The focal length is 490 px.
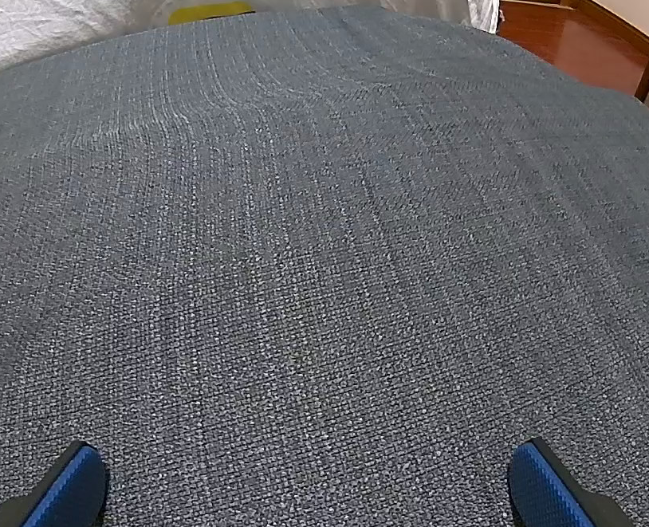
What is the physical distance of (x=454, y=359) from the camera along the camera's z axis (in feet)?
0.431

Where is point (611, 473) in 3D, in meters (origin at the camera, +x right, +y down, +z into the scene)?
(0.078, 0.054, 0.107)

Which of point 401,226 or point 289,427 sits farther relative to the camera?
point 401,226

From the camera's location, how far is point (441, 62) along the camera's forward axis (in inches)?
10.36

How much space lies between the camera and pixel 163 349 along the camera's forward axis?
132 mm

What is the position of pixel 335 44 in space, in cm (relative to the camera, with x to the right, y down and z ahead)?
(0.7, -13.5, 28.1)

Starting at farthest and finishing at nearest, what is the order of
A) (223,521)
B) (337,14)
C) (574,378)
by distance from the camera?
(337,14)
(574,378)
(223,521)

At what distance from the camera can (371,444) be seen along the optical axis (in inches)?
4.51

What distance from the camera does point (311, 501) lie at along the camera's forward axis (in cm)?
10.4

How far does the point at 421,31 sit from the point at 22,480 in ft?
1.070

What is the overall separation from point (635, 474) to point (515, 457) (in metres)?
0.042

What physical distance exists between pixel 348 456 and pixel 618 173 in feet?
0.588

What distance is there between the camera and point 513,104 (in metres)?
0.231

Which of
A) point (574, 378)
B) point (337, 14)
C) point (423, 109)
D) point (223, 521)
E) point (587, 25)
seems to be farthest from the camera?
point (587, 25)

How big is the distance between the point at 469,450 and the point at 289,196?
107 mm

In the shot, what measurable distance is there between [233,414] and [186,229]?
72mm

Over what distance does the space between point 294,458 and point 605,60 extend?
205.9 centimetres

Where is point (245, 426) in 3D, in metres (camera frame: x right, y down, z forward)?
(-0.020, 0.041, 0.117)

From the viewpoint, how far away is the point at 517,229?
167 mm

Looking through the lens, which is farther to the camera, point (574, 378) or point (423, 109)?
point (423, 109)

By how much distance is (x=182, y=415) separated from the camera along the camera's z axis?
4.66 inches

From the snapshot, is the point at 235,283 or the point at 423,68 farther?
the point at 423,68

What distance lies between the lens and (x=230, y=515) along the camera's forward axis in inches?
4.00
